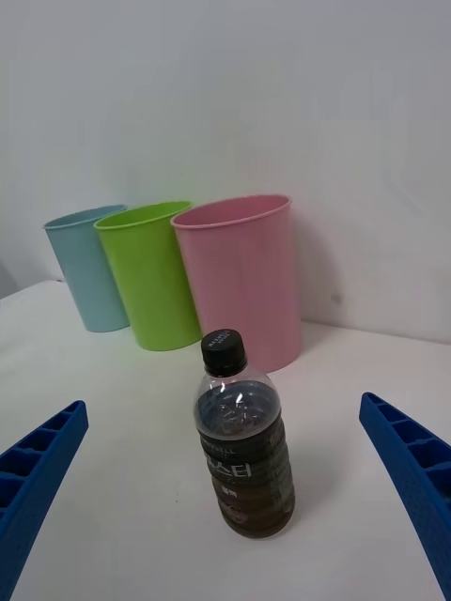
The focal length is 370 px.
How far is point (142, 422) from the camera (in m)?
0.471
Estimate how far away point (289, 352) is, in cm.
51.6
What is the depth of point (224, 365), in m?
0.257
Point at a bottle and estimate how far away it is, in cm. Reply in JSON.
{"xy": [242, 441], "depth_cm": 26.1}
